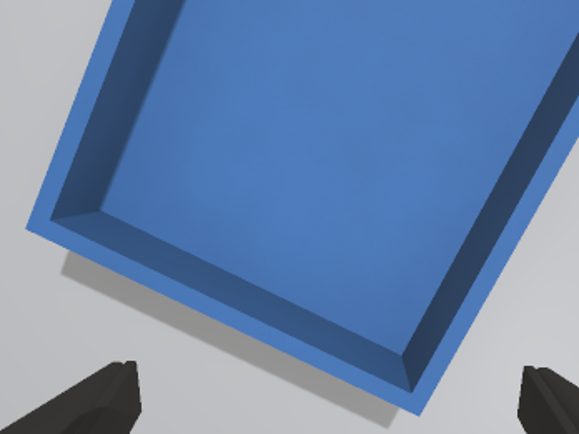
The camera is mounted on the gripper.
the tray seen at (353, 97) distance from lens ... 267 mm.
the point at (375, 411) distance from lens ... 284 mm.
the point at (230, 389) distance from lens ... 290 mm.
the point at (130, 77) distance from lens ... 252 mm.
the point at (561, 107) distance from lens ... 226 mm.
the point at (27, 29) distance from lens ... 281 mm.
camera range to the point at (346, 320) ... 277 mm.
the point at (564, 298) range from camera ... 269 mm.
